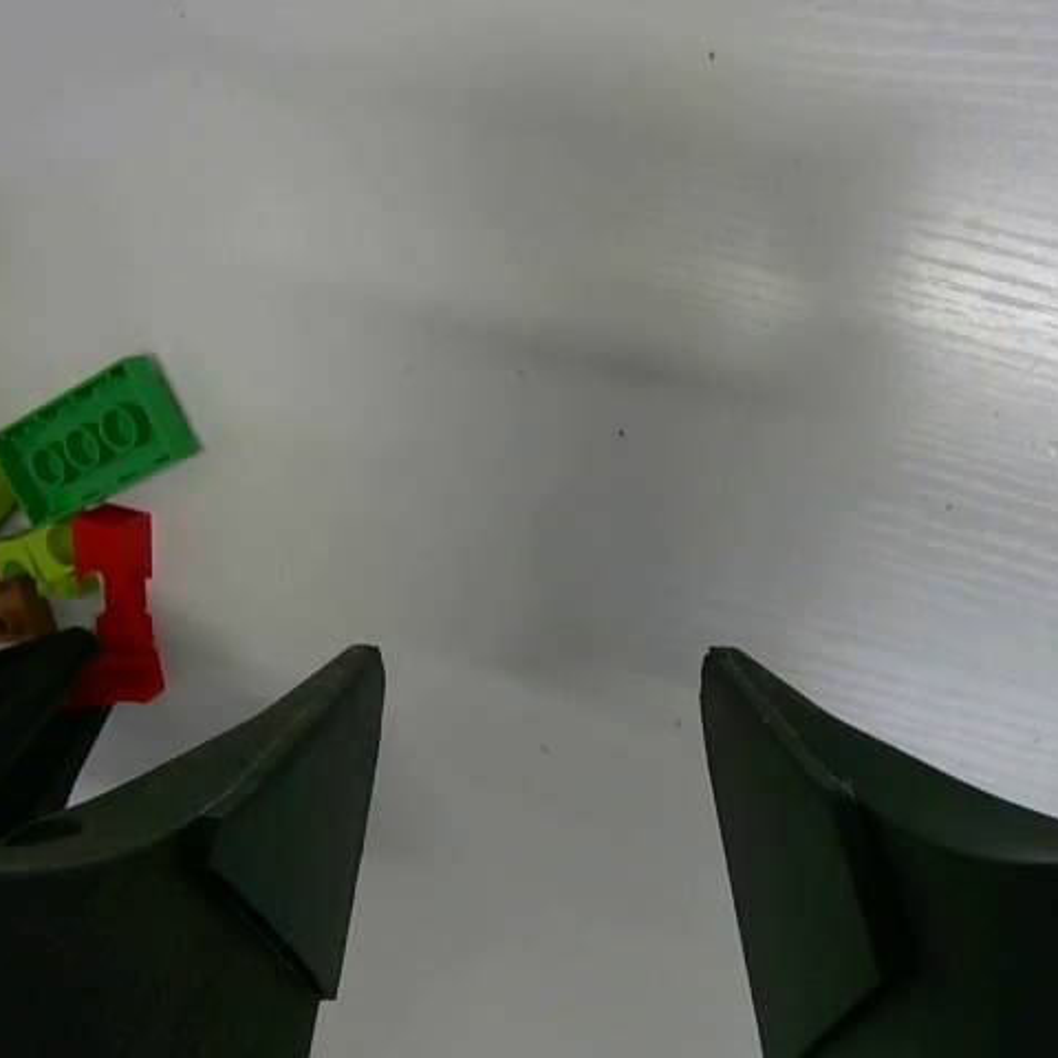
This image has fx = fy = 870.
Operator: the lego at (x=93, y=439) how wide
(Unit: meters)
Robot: 0.032
